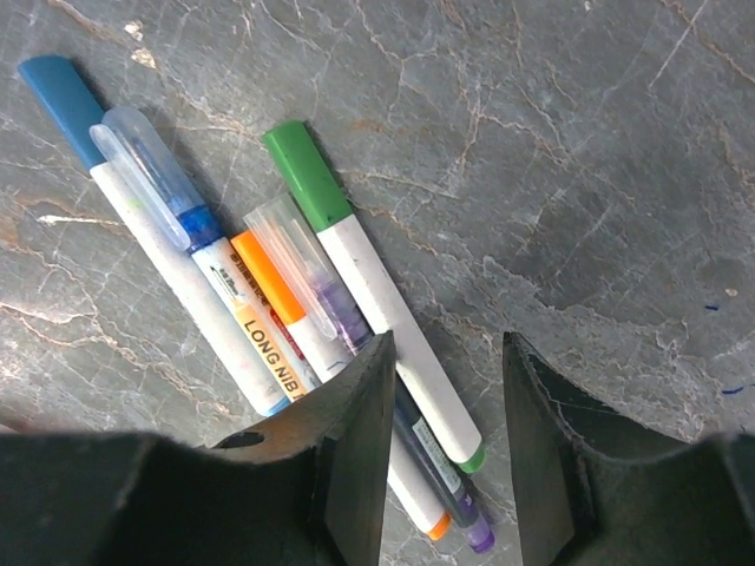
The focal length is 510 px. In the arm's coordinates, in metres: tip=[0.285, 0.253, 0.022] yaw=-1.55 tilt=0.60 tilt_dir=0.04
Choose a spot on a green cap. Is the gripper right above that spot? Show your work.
Green cap: pixel (316, 193)
Where the gripper would land: (450, 323)
Offset right in the image ≈ -0.037 m
Offset up in the image ≈ 0.043 m
Image right, in the arm's axes = (cos(yaw), sin(yaw)) = (cos(-1.55), sin(-1.55)) = (0.021, -1.000)
Image up, in the arm's axes = (-sin(yaw), cos(yaw)) = (1.000, 0.021)
Move = offset right × image right + offset up × image up = -0.037 × (0.021, -1.000) + 0.043 × (1.000, 0.021) = (0.042, 0.038) m
New position = tip + move = (0.285, 0.253) + (0.042, 0.038) = (0.327, 0.291) m
Distance to move = √(0.042² + 0.038²) = 0.057 m
Lined up (within 0.02 m)? 0.057 ≥ 0.02, so no
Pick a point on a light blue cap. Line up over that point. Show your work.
Light blue cap: pixel (63, 93)
Where the gripper would land: (450, 323)
Offset right in the image ≈ -0.105 m
Offset up in the image ≈ 0.069 m
Image right, in the arm's axes = (cos(yaw), sin(yaw)) = (cos(-1.55), sin(-1.55)) = (0.021, -1.000)
Image up, in the arm's axes = (-sin(yaw), cos(yaw)) = (1.000, 0.021)
Move = offset right × image right + offset up × image up = -0.105 × (0.021, -1.000) + 0.069 × (1.000, 0.021) = (0.067, 0.106) m
New position = tip + move = (0.285, 0.253) + (0.067, 0.106) = (0.352, 0.359) m
Distance to move = √(0.067² + 0.106²) = 0.125 m
Lined up before moving (within 0.02 m)? 0.125 ≥ 0.02, so no
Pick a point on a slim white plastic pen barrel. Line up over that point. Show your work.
Slim white plastic pen barrel: pixel (296, 156)
Where the gripper would land: (450, 323)
Offset right in the image ≈ -0.042 m
Offset up in the image ≈ 0.053 m
Image right, in the arm's axes = (cos(yaw), sin(yaw)) = (cos(-1.55), sin(-1.55)) = (0.021, -1.000)
Image up, in the arm's axes = (-sin(yaw), cos(yaw)) = (1.000, 0.021)
Move = offset right × image right + offset up × image up = -0.042 × (0.021, -1.000) + 0.053 × (1.000, 0.021) = (0.052, 0.043) m
New position = tip + move = (0.285, 0.253) + (0.052, 0.043) = (0.337, 0.296) m
Distance to move = √(0.052² + 0.043²) = 0.067 m
Lined up before moving (within 0.02 m)? 0.067 ≥ 0.02, so no
